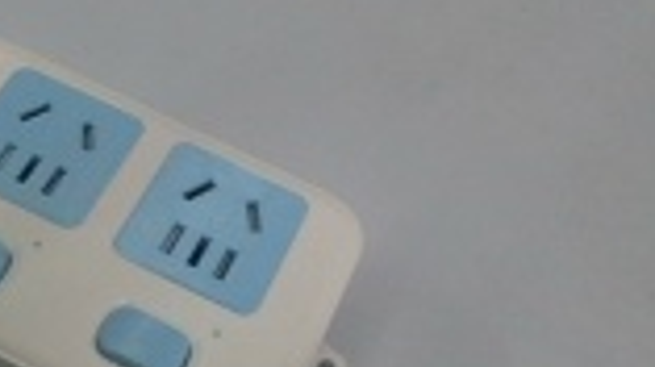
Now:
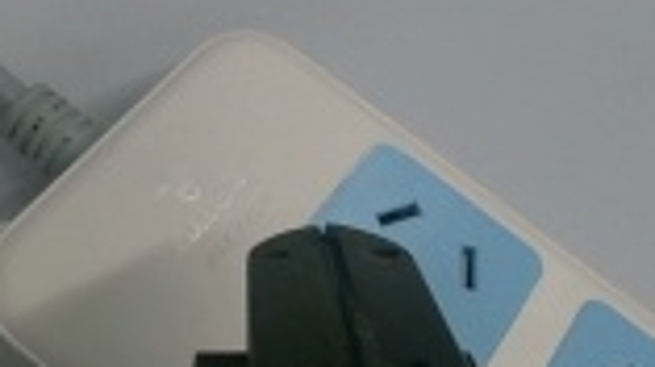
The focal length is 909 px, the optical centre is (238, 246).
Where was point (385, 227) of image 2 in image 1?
out of view
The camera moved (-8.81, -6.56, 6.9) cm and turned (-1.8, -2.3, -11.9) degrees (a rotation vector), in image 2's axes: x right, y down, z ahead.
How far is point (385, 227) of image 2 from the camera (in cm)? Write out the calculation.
Match in image 1: out of view, so can't triangulate
Depth: about 14.1 cm
